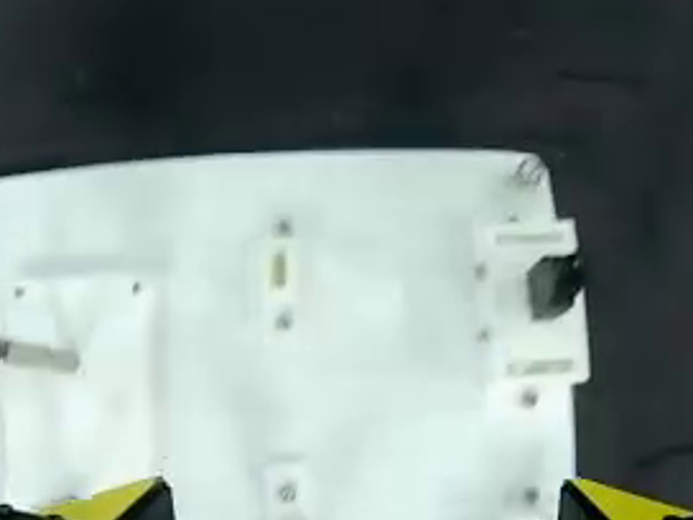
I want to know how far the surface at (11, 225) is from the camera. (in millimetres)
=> 187 millimetres, roughly.
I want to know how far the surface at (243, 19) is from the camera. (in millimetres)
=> 214 millimetres, roughly.
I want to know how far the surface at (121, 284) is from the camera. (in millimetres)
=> 174 millimetres, roughly.
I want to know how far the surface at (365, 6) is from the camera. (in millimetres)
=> 215 millimetres, roughly.
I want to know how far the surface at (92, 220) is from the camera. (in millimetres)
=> 187 millimetres, roughly.
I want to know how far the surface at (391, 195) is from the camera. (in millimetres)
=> 186 millimetres, roughly.
